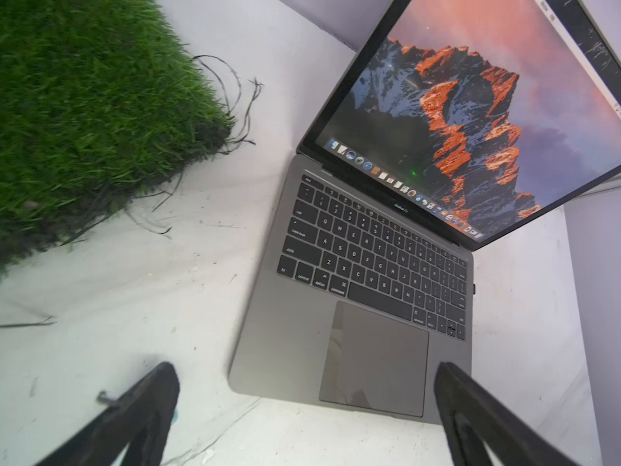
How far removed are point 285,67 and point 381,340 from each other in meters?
0.304

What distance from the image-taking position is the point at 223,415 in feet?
0.681

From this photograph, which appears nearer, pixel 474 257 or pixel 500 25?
pixel 500 25

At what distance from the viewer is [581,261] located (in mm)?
595

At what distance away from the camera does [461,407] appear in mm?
83

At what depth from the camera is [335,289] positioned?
26.7cm

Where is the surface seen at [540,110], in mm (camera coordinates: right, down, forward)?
(203, -102, 230)

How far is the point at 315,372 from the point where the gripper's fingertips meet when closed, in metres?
0.163

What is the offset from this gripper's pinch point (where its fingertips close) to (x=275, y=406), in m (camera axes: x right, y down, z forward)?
(-0.030, 0.090, 0.131)

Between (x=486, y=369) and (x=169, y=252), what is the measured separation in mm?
426

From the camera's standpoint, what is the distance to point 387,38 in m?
0.196

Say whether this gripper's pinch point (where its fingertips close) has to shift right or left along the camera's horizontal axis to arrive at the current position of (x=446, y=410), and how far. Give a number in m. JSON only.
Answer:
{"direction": "right", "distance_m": 0.048}

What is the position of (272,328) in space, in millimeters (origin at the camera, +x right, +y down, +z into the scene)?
(-33, 78, 230)

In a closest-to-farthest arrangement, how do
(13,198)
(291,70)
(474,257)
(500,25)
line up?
(13,198) < (500,25) < (291,70) < (474,257)

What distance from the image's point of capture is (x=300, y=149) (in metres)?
0.271

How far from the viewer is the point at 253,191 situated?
25.3cm

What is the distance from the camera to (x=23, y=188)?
157 mm

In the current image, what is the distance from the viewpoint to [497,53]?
200mm

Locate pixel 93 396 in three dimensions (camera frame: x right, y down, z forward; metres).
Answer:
(-0.144, 0.102, 0.174)

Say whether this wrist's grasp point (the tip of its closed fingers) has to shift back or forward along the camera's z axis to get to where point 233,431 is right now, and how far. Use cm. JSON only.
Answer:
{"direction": "forward", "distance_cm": 11.3}

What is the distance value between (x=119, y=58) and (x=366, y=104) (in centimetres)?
19.4

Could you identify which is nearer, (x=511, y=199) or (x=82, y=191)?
(x=82, y=191)

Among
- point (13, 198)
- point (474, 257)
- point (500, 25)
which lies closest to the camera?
point (13, 198)

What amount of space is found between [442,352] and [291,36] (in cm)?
40.1

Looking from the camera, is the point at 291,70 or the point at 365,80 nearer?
the point at 365,80

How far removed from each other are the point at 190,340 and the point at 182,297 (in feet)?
0.104

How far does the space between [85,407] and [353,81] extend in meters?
0.295
